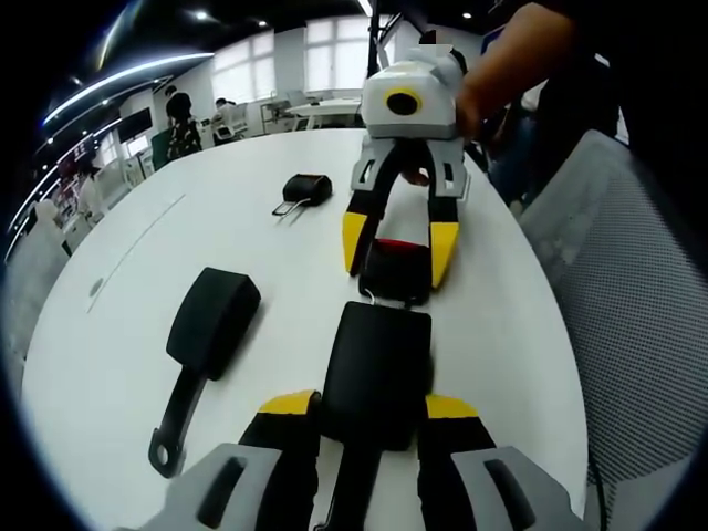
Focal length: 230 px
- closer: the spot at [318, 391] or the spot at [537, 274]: spot at [318, 391]
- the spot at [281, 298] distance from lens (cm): 17.0
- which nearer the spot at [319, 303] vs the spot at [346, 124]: spot at [319, 303]
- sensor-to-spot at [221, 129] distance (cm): 249.4
